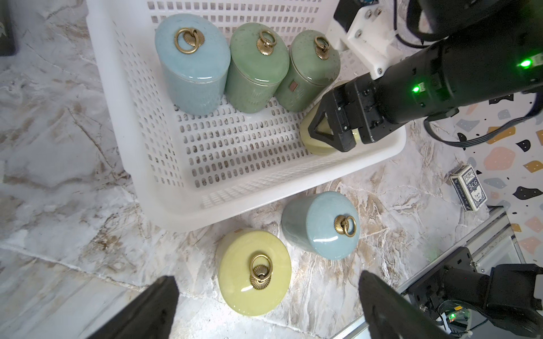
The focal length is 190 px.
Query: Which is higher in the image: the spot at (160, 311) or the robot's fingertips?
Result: The robot's fingertips.
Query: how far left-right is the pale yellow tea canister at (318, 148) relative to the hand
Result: 0.081m right.
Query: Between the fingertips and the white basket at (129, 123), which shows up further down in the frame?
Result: The fingertips.
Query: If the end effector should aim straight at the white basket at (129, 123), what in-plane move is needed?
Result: 0.123m left; 0.051m up.
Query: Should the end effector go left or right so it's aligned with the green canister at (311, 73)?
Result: Right.
